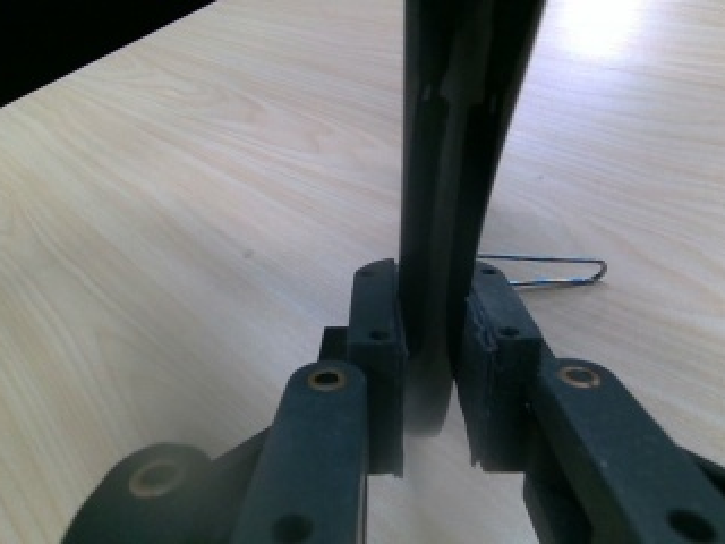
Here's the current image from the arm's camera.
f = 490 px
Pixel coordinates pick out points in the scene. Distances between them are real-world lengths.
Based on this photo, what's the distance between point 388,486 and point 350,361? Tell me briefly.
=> About 110 millimeters apart.
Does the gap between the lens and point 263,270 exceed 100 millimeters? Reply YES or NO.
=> YES
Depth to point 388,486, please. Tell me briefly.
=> 169 millimeters.
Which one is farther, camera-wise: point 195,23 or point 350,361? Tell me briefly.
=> Farther: point 195,23
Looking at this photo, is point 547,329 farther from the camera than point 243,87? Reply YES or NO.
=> NO
